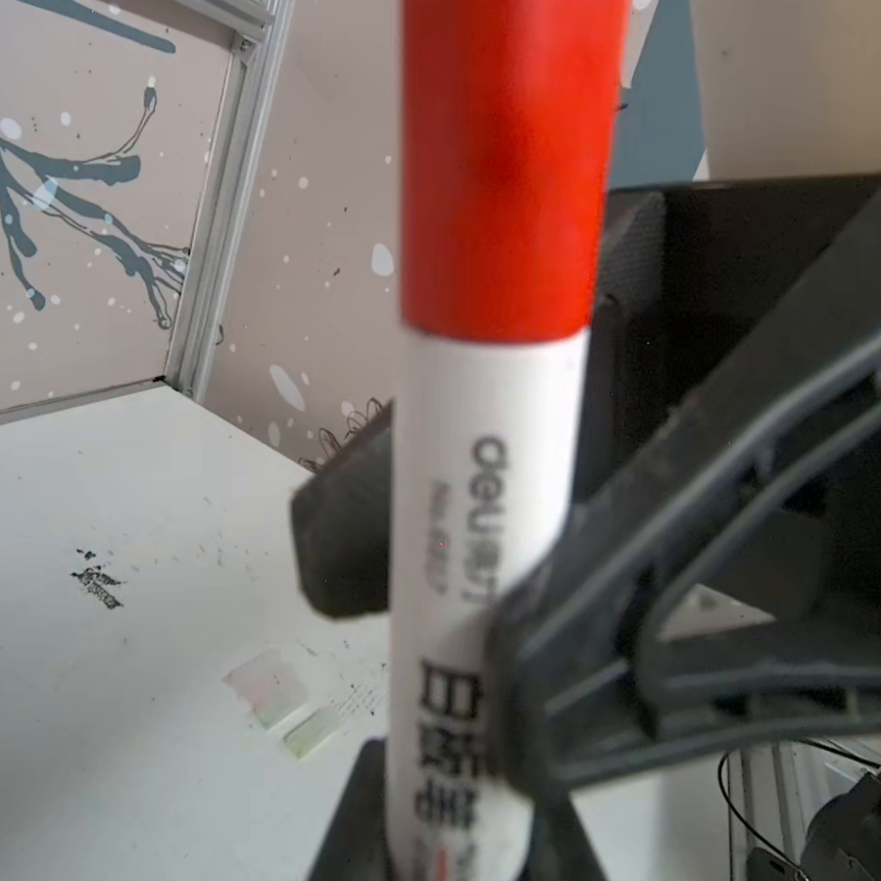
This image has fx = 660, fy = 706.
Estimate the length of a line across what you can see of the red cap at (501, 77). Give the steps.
True size ≈ 1.5 cm
Opposite edges: (404, 77), (618, 78)
Size in the image = √((618 − 404)² + (78 − 77)²) = 214 px
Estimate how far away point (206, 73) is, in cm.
73.1
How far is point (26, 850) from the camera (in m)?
0.33
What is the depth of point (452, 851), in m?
0.06
